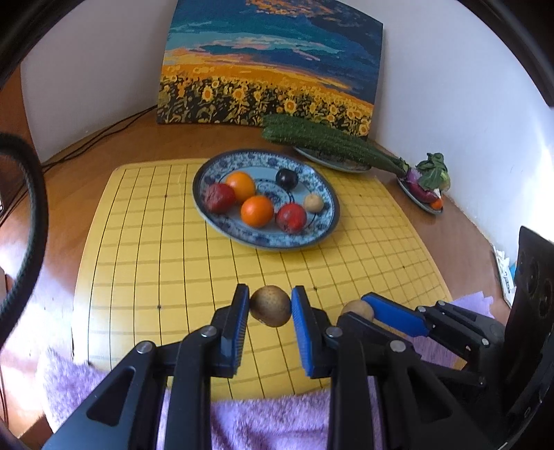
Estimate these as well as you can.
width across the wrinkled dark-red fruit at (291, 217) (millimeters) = 29
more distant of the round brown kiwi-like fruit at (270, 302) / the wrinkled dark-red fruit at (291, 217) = wrinkled dark-red fruit
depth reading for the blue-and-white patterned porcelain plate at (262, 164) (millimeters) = 291
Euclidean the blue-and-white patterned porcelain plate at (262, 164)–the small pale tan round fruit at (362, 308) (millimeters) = 233
